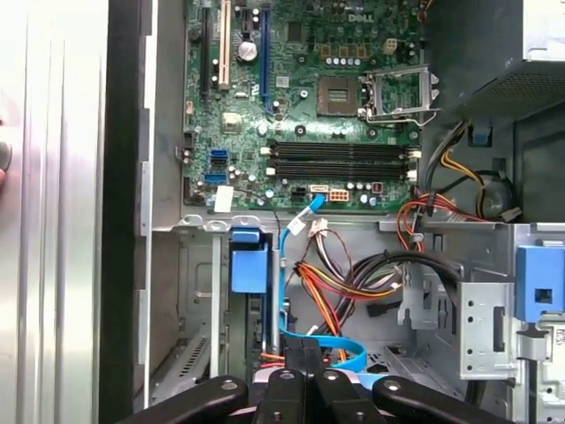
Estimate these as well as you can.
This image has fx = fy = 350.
> Determine the distance from pixel x=196, y=299 to the disk located at x=251, y=281. Give it in cm.
I get 17.6 cm.
> The disk located at x=251, y=281 is how far from the camera? Give it in cm.
Roughly 21.9 cm from the viewpoint.
> Estimate the real-world distance between pixel x=98, y=286 and pixel x=251, y=395. Give it in cm.
32.7 cm
> Which one is farther, camera-wise: pixel x=388, y=397 or pixel x=196, y=299?
pixel x=196, y=299
> How much further from the camera does pixel x=472, y=23 appear to be than pixel x=251, y=395? Give it in cm.
Something like 17.1 cm.
> What's the camera depth reading for pixel x=98, y=286? Give it in cm.
The camera is 37.5 cm from pixel x=98, y=286.
> Give me the direct distance from pixel x=388, y=397 to pixel x=56, y=171. Give it in cm.
~40.1 cm
